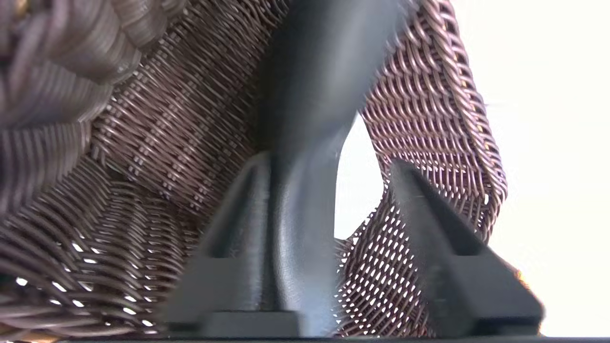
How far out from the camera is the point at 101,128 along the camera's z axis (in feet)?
0.517

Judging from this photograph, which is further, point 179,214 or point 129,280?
point 179,214

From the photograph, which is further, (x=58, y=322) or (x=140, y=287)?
(x=140, y=287)

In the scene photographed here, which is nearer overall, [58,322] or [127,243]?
[58,322]

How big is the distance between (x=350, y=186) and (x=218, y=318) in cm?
16.9

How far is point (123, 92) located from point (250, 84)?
7.4 cm

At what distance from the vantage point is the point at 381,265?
27.1 centimetres

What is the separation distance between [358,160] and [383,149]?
35 mm

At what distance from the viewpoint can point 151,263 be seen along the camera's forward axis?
0.132m

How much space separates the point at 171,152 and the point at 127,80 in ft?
0.148

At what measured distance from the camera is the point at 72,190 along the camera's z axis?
126mm

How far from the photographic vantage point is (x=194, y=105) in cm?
18.5

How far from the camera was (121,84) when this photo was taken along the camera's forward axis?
158 millimetres

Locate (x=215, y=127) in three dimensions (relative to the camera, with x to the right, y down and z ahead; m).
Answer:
(-0.056, -0.029, 0.195)

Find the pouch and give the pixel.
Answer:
[305, 143]

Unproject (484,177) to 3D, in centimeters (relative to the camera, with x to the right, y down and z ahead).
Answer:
(14.4, 0.3, 24.4)

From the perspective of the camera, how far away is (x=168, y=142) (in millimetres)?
180

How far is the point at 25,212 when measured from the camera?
0.100m
